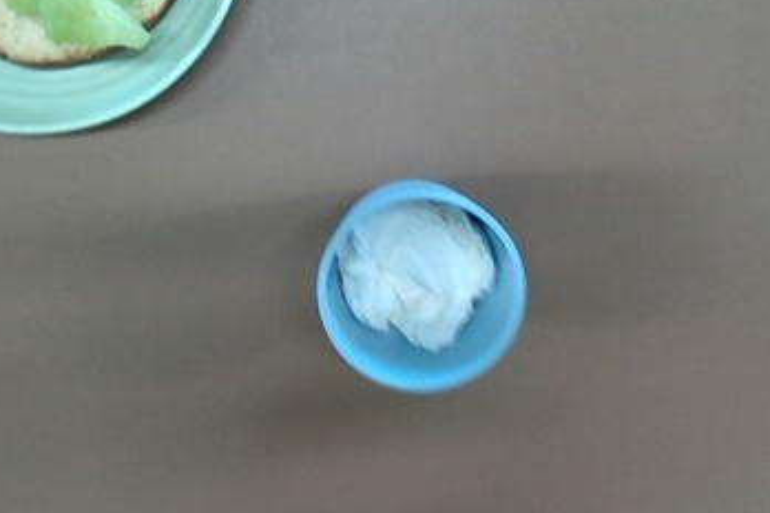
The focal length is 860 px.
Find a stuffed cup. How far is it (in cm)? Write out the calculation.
Position in the image: (421, 286)
Edge pixels: (329, 243), (515, 336)
Apparent span = √((515 - 329)² + (336 - 243)²) = 208 px
Physical span ≈ 9.0 cm
Depth = focal length × physical span / apparent span = 860 × 9.0 / 208 = 37.2 cm
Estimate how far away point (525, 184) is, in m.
0.420
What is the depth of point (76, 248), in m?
0.412
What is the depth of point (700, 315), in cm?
44.8
